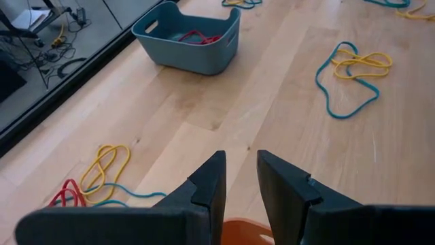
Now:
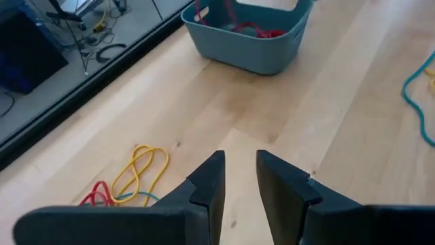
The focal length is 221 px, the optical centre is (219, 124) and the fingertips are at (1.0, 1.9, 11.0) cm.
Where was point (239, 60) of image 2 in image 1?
[186, 64]
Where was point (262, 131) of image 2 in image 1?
[207, 121]
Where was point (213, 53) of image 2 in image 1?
[164, 60]
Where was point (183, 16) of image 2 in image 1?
[134, 30]
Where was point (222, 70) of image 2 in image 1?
[174, 74]
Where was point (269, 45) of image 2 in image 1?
[206, 50]
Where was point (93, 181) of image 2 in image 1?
[62, 181]
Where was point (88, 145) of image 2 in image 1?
[54, 151]
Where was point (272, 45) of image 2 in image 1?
[208, 49]
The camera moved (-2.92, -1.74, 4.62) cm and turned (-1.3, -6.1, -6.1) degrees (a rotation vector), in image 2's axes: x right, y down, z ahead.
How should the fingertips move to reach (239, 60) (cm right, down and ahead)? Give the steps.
Same point in image 1: (186, 64)
Lens distortion: small
Without the rotation = (186, 64) rotated by (1.3, 6.1, 6.1) degrees = (216, 57)
Parallax in x = 216 - 239 = -23 px
Pixels from centre = 216 - 219 = -3 px
Depth = (focal length * move right - pixels from centre * move ahead) / parallax = (221 * (-2.92) - (-3) * 4.62) / (-23) = (-645.32 - (-13.86)) / (-23) = -631.46 / (-23) = 27.5 cm
Right of the camera = (x - centre x) * depth / focal length = (239 - 219) * 27.5 / 221 = 2.5 cm
Down from the camera = (y - centre y) * depth / focal length = (60 - 124) * 27.5 / 221 = -8.0 cm
From the fingertips = (right, down, depth) - fingertips = (2.5, -8.0, 27.5) - (1.0, 1.9, 11.0) = (1.5, -9.9, 16.5) cm
Between the fingers? no
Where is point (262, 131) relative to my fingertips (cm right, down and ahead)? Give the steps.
Same point in image 1: (207, 121)
Lens distortion: small
Without the rotation = (207, 121) rotated by (1.3, 6.1, 6.1) degrees = (231, 116)
Parallax in x = 231 - 262 = -31 px
Pixels from centre = 231 - 219 = 12 px
Depth = (focal length * move right - pixels from centre * move ahead) / parallax = (221 * (-2.92) - 12 * 4.62) / (-31) = (-645.32 - 55.44) / (-31) = -700.76 / (-31) = 22.6 cm
Right of the camera = (x - centre x) * depth / focal length = (262 - 219) * 22.6 / 221 = 4.4 cm
Down from the camera = (y - centre y) * depth / focal length = (131 - 124) * 22.6 / 221 = 0.7 cm
From the fingertips = (right, down, depth) - fingertips = (4.4, 0.7, 22.6) - (1.0, 1.9, 11.0) = (3.4, -1.2, 11.6) cm
Between the fingers? no
